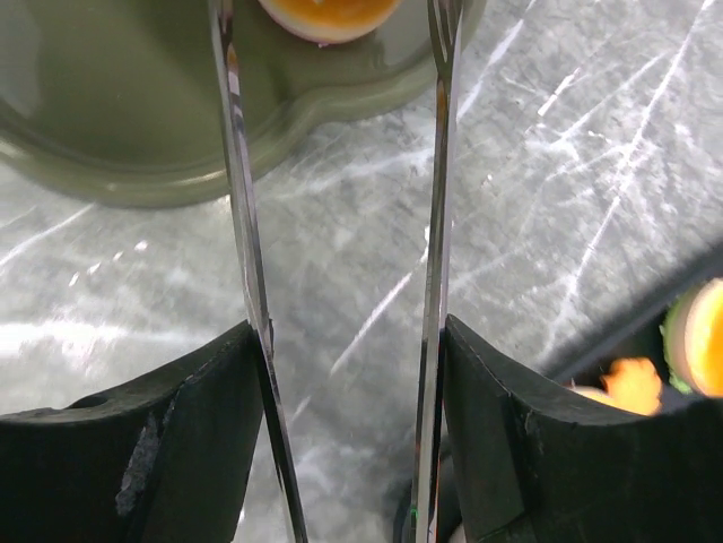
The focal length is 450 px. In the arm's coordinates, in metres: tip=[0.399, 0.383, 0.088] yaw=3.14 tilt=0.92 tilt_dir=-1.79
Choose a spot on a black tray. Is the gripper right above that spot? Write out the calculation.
Black tray: at (630, 334)
Going straight down, the gripper lands at: (323, 311)
Error right in the picture: about 0.181 m
Error up in the picture: about -0.018 m
Picture right, in the arm's axes = (cos(yaw), sin(yaw)) = (cos(3.14), sin(3.14)) = (-1.000, 0.002)
Picture up, in the arm's axes = (-sin(yaw), cos(yaw)) = (-0.002, -1.000)
Move = error right * picture right + error up * picture up = 0.181 * (-1.000, 0.002) + (-0.018) * (-0.002, -1.000) = (-0.181, 0.018) m
New position = tip + move = (0.399, 0.383) + (-0.181, 0.018) = (0.218, 0.401) m
Distance to move = sqrt((-0.181)^2 + 0.018^2) = 0.182 m
Lined up (within 0.02 m)? 0.182 >= 0.02, so no
